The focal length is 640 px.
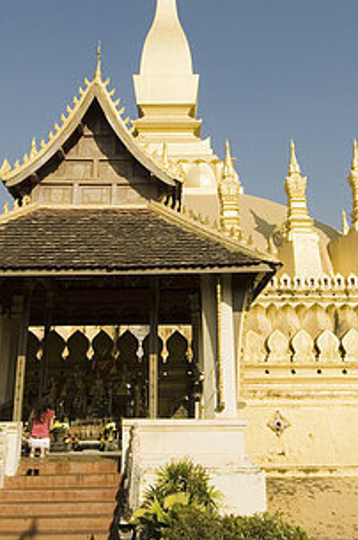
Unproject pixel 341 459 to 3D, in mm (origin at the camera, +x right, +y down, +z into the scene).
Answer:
(3611, 4162, 14937)

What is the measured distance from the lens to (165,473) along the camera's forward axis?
1009 cm

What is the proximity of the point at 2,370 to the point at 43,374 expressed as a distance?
1286 millimetres

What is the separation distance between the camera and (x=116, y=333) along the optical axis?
17.5 m

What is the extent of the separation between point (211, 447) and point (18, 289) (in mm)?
5442

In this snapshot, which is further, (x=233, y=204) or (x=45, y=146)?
(x=233, y=204)

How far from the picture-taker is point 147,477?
10.6 m

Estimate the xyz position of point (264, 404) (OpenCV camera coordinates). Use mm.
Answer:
(1976, 3044, 15270)

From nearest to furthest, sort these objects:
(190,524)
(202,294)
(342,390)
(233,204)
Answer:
1. (190,524)
2. (202,294)
3. (342,390)
4. (233,204)

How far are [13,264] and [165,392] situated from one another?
6.24 metres

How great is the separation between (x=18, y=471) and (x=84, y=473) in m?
1.12

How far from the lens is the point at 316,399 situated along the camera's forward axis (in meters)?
15.4

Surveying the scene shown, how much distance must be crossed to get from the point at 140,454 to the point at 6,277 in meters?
3.84

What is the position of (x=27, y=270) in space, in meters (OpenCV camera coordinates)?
(-2.62, -0.02, 11.22)

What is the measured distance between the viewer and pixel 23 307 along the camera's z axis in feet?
43.3

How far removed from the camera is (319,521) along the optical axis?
1230cm

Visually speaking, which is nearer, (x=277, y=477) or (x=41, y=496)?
(x=41, y=496)

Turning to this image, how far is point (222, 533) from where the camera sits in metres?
7.57

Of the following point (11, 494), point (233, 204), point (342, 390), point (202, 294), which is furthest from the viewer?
point (233, 204)

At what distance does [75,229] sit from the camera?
13.2 metres

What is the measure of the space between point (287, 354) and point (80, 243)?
250 inches

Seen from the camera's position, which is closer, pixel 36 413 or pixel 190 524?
pixel 190 524

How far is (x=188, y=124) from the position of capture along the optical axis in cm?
3442
